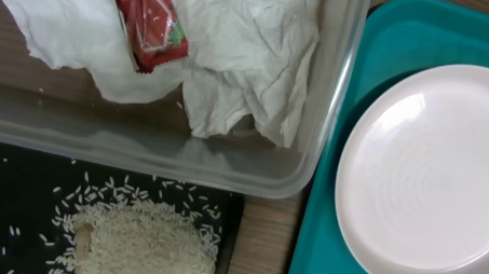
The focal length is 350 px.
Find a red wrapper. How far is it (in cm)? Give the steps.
Pixel: (159, 44)
Endpoints: (126, 29), (175, 13)
Size in the image = sqrt((175 - 126)^2 + (29 - 13)^2) = 52 px
True size ≈ 3.2 cm
Depth = focal length * true size / size in the image = 350 * 3.2 / 52 = 21.5 cm
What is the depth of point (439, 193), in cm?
29.4
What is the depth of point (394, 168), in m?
0.285
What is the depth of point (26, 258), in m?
0.268
